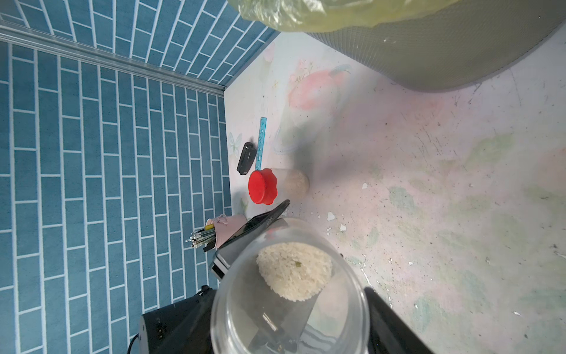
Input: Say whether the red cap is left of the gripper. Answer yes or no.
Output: Yes
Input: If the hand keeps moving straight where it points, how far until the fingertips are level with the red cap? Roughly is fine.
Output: 29 cm
